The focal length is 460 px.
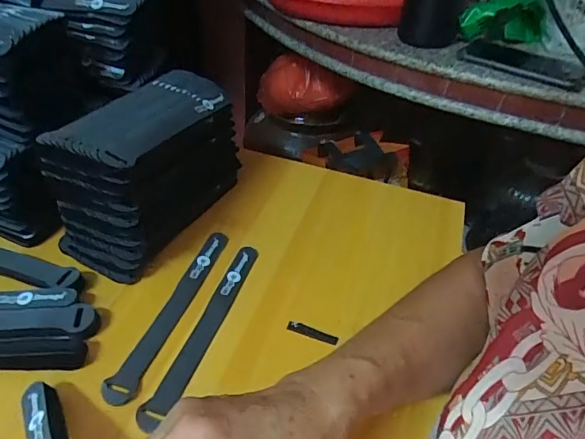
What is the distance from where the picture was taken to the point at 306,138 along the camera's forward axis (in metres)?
1.079

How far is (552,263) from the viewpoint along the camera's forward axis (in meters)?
0.239

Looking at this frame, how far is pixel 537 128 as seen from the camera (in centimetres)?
66.6

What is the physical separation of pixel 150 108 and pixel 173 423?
0.306 m

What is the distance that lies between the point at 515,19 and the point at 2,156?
2.465ft

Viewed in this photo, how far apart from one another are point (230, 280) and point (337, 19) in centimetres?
53.7

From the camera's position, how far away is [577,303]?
21.8 cm

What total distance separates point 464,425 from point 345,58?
0.652 meters

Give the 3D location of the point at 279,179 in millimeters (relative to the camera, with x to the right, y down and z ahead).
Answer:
(-17, -52, 585)

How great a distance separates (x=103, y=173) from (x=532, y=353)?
0.299 m

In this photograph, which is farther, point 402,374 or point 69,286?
point 69,286

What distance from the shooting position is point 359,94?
40.50 inches

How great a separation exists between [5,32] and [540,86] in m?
0.638

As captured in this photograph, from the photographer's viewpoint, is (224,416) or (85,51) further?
(85,51)

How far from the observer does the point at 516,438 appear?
0.660 feet

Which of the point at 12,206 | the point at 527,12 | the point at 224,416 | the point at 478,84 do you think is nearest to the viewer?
the point at 224,416

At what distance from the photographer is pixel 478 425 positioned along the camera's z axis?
0.219m

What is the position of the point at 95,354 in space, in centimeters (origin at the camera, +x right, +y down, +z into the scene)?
(-16.1, 11.0, 36.5)

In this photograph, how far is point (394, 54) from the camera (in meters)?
0.727

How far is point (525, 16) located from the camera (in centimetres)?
74.4

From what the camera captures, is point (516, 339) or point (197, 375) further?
point (197, 375)

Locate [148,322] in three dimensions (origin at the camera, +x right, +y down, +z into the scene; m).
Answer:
(-0.128, 0.091, 0.400)

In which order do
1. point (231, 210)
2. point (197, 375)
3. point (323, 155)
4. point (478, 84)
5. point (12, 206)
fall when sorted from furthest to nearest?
point (323, 155)
point (478, 84)
point (231, 210)
point (12, 206)
point (197, 375)
